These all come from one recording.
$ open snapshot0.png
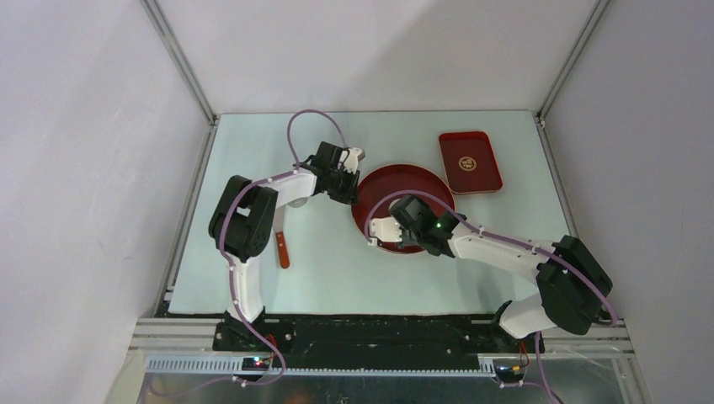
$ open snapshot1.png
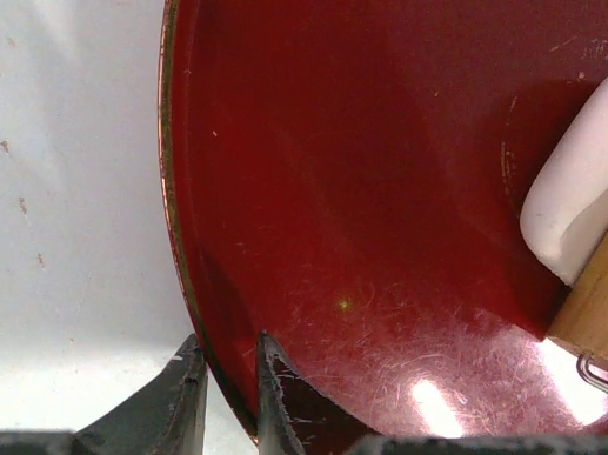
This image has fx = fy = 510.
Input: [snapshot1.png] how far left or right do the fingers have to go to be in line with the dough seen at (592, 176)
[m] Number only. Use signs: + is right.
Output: 0.115
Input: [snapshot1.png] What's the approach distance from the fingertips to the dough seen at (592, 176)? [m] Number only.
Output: 0.047
